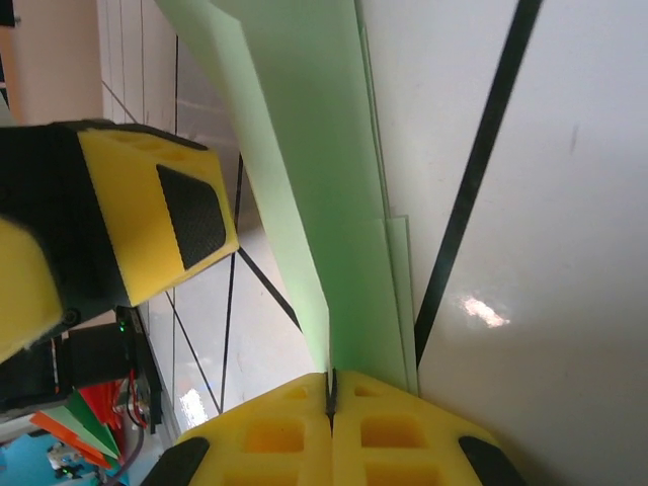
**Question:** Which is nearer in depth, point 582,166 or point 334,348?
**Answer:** point 582,166

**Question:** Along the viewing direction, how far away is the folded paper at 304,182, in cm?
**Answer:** 8.5 centimeters

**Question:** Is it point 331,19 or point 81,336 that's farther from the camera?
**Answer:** point 81,336

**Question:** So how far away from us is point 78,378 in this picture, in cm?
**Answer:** 39.1 centimeters

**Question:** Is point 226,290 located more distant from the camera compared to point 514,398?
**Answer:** yep

